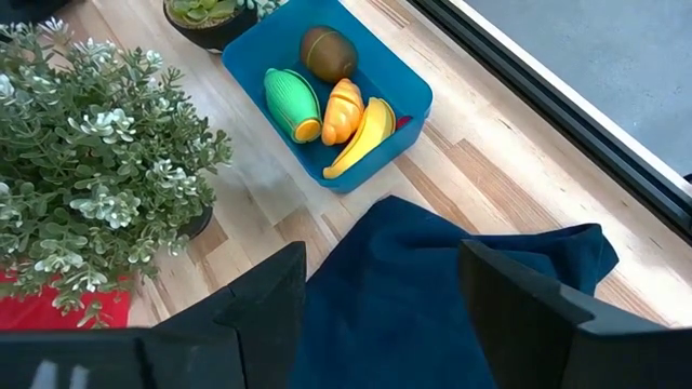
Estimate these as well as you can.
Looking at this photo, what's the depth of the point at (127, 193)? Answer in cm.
The camera sees the point at (127, 193) at a depth of 19.8cm.
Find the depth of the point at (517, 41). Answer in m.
The range from the camera to the point at (517, 41) is 1.333m.
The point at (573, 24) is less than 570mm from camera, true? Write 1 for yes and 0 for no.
0
